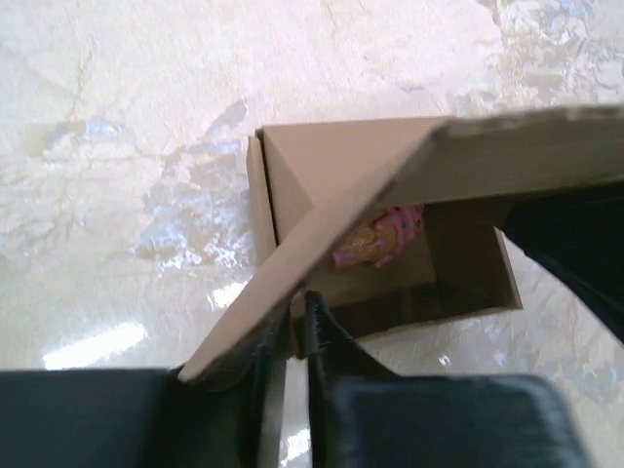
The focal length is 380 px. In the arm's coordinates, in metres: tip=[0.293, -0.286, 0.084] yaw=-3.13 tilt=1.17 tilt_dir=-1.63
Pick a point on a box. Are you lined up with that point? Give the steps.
Box: at (421, 288)
Spot straight below the gripper: (281, 319)
Gap right in the image ≈ 0.084 m
Gap up in the image ≈ 0.019 m
Image right, in the arm's axes = (cos(yaw), sin(yaw)) = (cos(-3.13), sin(-3.13)) = (-1.000, -0.012)
Image up, in the arm's axes = (-sin(yaw), cos(yaw)) = (0.012, -1.000)
Move = gap right × image right + gap up × image up = 0.084 × (-1.000, -0.012) + 0.019 × (0.012, -1.000) = (-0.084, -0.020) m
Target = tip + move = (0.293, -0.286) + (-0.084, -0.020) = (0.209, -0.306) m
Distance to move = √((-0.084)² + (-0.020)²) = 0.086 m
Lined up (within 0.02 m)? 0.086 ≥ 0.02, so no
